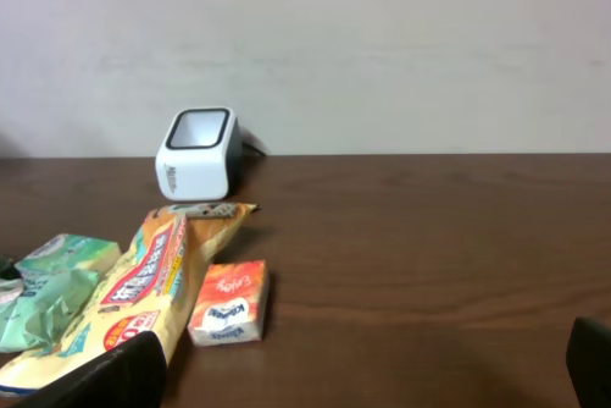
Prompt: Sorting the image centre and the white barcode scanner by x ascending, which comes first, the centre or the object?
Response: The object

Prompt: If the goal is to get the white barcode scanner nearer the photo's vertical midline, should I tap its right or left side?
Response: Left

